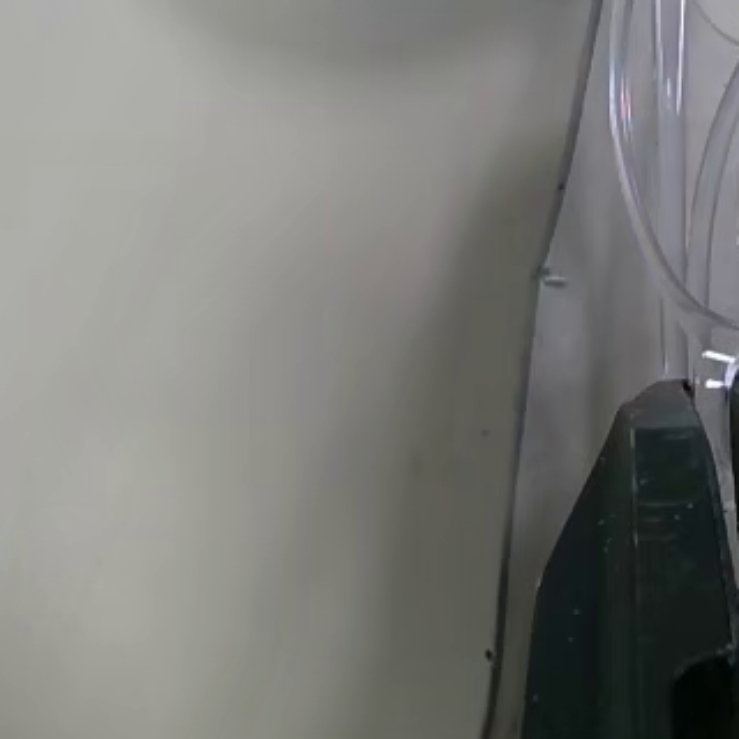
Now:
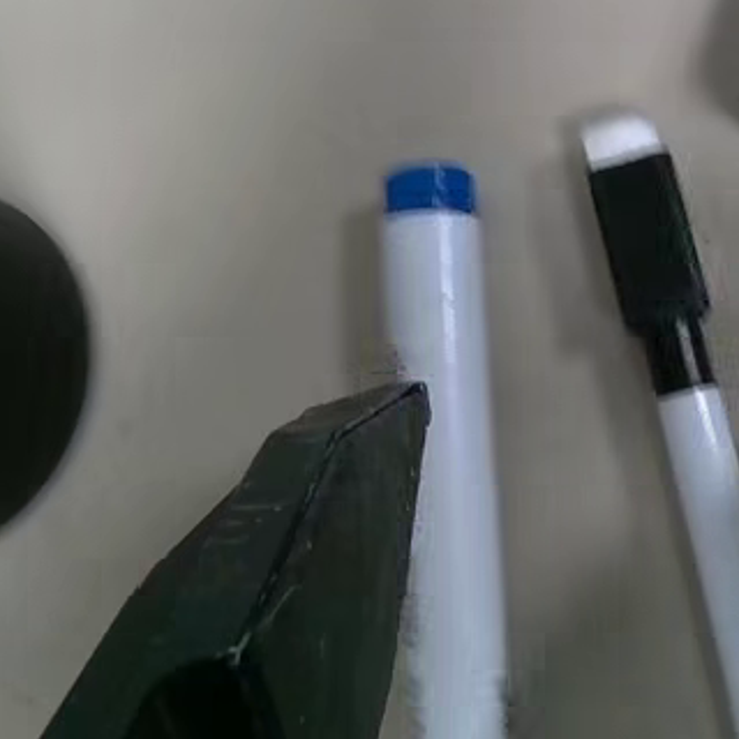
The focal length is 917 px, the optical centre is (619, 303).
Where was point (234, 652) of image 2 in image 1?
on the gripper
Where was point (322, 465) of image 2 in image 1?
on the gripper
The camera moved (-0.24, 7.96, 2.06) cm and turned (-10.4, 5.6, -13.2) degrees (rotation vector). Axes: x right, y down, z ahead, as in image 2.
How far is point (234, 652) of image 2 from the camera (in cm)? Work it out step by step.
Same point in image 1: it moves with the camera, so can't triangulate
Depth by eye: about 5.9 cm
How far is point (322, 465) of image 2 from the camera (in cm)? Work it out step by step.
Same point in image 1: it moves with the camera, so can't triangulate
Depth by eye: about 7.4 cm
